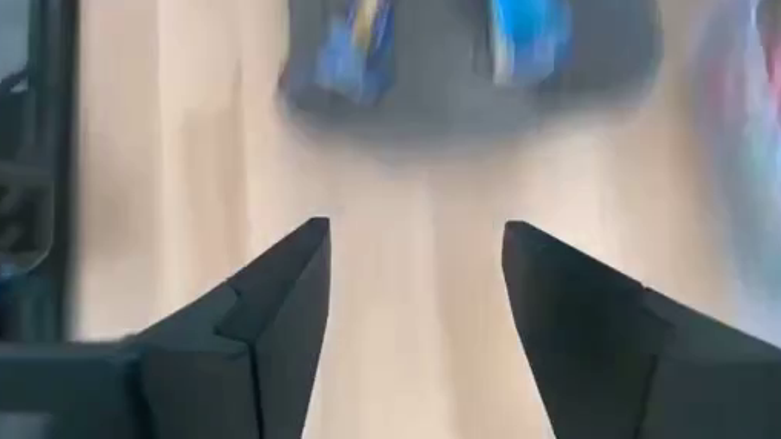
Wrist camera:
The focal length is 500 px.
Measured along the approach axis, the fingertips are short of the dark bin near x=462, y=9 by 17 centimeters.
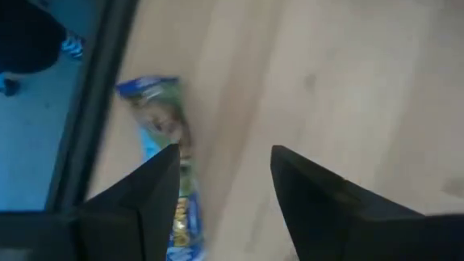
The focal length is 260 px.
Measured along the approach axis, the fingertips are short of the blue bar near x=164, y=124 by 5 centimeters.
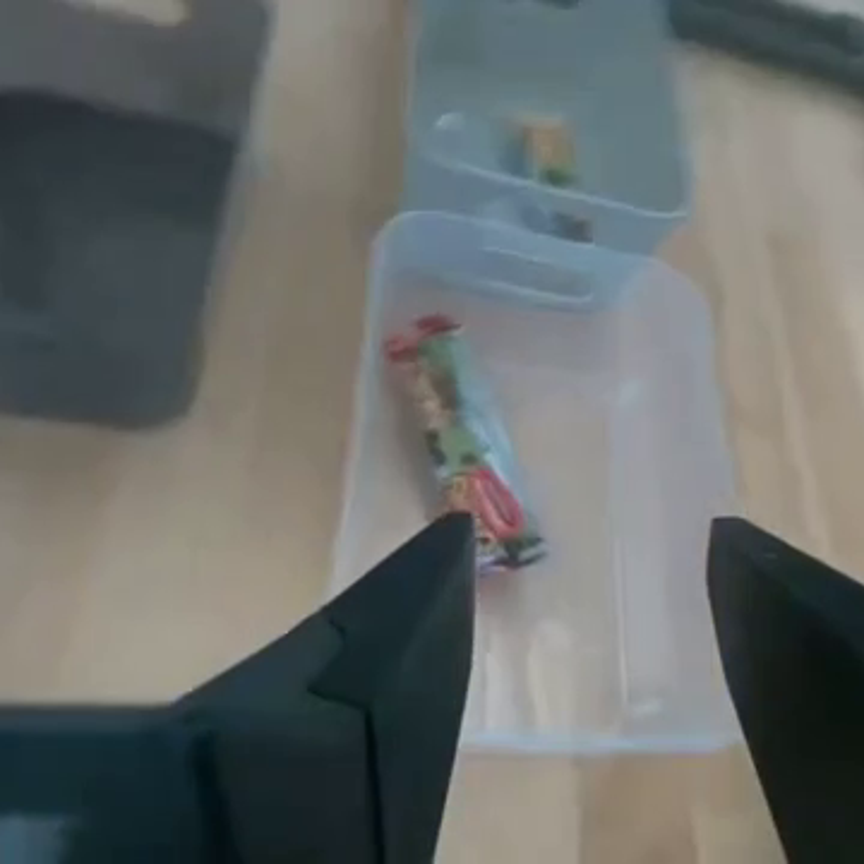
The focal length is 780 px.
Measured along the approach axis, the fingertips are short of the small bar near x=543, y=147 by 38 centimeters.
